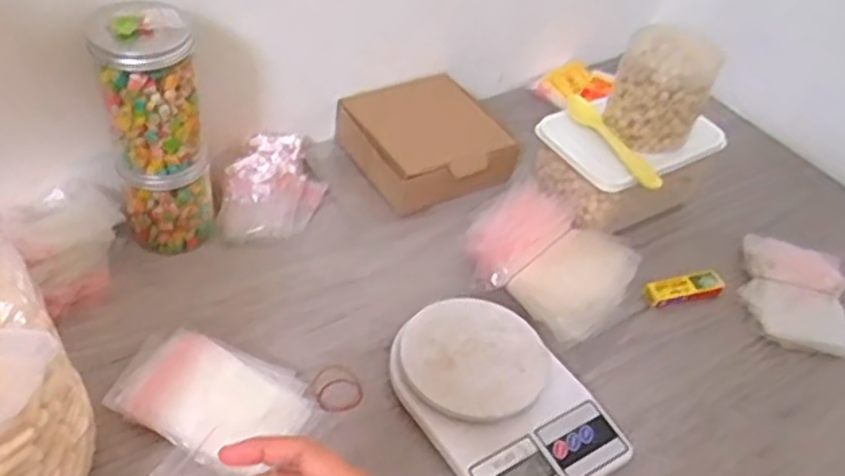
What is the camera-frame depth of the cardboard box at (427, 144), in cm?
90.7
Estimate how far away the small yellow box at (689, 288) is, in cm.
80.7
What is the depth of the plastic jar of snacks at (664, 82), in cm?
80.8
